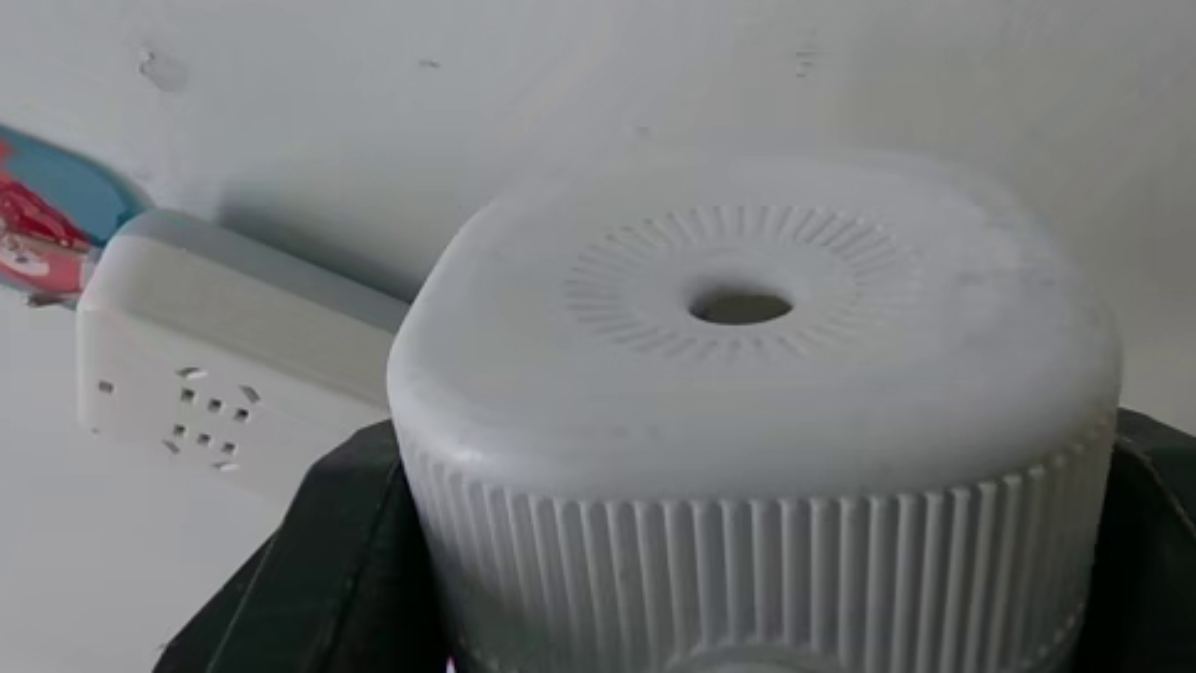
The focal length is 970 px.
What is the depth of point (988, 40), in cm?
16.9
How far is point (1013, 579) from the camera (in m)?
0.07
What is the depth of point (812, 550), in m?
0.06
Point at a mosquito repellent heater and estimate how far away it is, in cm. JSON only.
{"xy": [745, 478], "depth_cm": 6.2}
